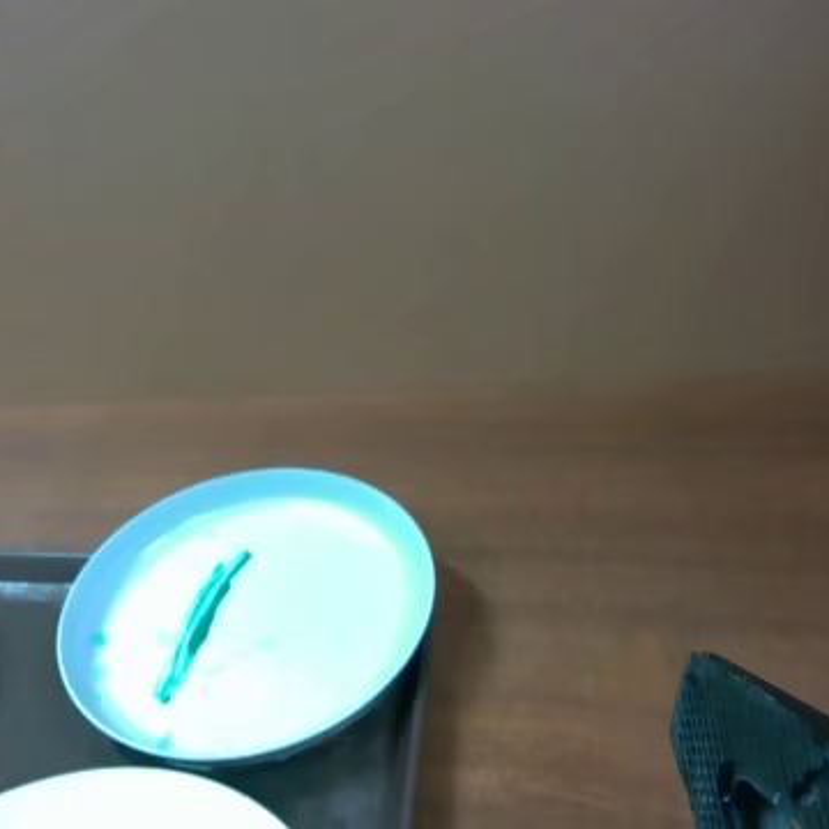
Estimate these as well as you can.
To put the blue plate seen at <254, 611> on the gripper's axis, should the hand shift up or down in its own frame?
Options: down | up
down
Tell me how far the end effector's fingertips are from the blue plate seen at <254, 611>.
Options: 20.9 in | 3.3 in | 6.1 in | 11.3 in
11.3 in
